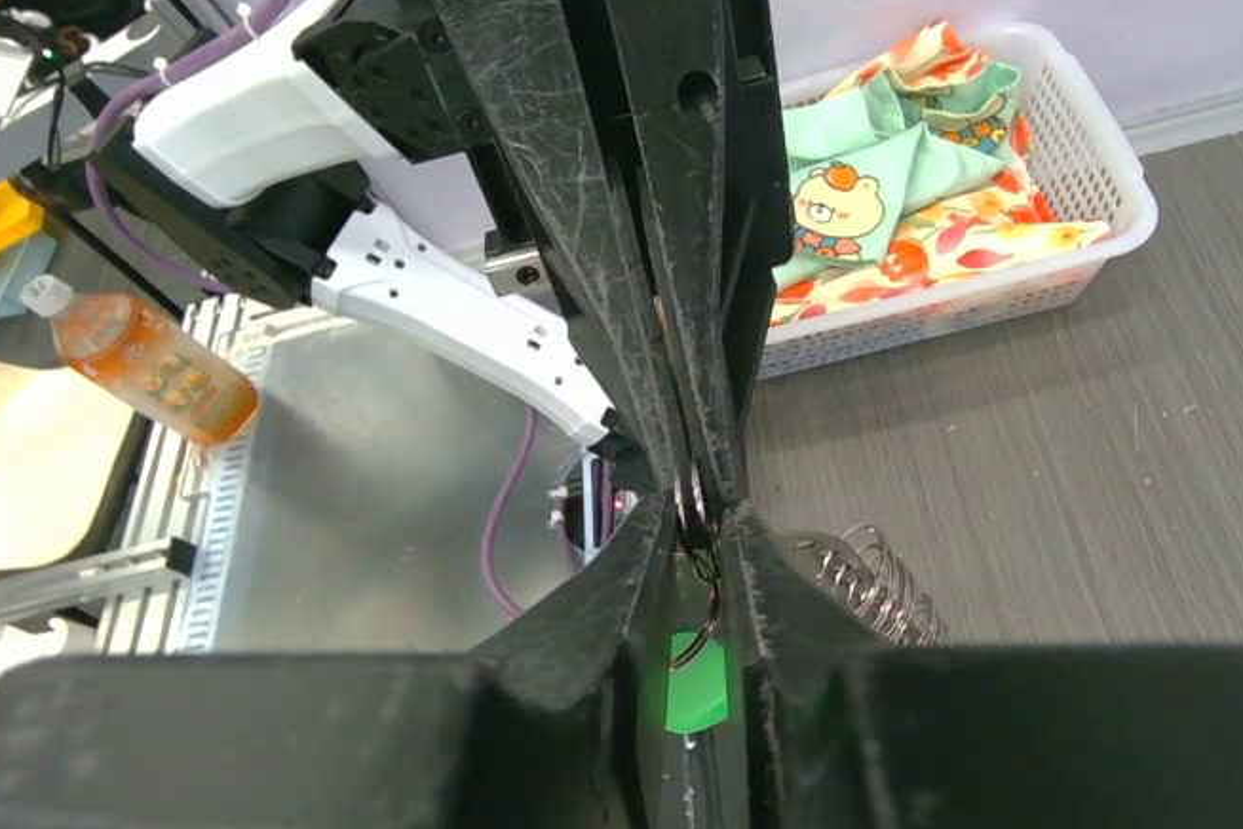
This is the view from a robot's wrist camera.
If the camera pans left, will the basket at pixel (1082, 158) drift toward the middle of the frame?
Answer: No
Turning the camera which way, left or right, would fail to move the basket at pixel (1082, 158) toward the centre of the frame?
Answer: Left
